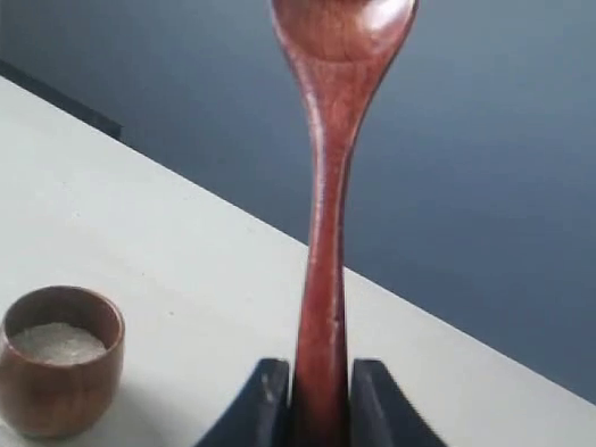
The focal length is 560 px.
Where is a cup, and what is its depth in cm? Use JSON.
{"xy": [56, 375], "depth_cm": 31.6}
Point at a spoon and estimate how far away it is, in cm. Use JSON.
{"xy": [323, 251], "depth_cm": 11.6}
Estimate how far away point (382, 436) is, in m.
0.085
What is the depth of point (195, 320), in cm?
48.9
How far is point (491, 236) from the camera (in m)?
0.814
